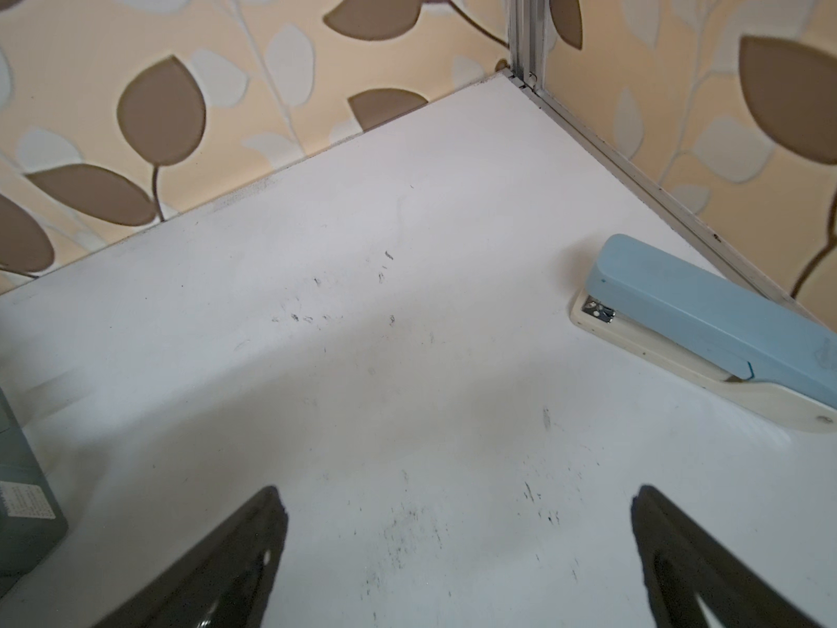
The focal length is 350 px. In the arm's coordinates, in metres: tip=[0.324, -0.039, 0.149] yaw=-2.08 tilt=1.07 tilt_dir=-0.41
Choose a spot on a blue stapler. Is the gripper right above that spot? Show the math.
Blue stapler: pixel (714, 332)
Going straight down, the gripper lands at: (498, 540)
Offset right in the image ~ 0.130 m
Offset up in the image ~ 0.089 m
Image right, in the arm's axes = (cos(yaw), sin(yaw)) = (cos(-2.08), sin(-2.08)) = (-0.487, -0.873)
Image up, in the arm's axes = (-sin(yaw), cos(yaw)) = (0.873, -0.487)
Move = offset right * image right + offset up * image up = 0.130 * (-0.487, -0.873) + 0.089 * (0.873, -0.487) = (0.014, -0.157) m
Goal = tip + move = (0.324, -0.039) + (0.014, -0.157) = (0.338, -0.196) m
Distance to move = sqrt(0.014**2 + (-0.157)**2) = 0.158 m
Lined up (within 0.02 m)? 0.158 >= 0.02, so no
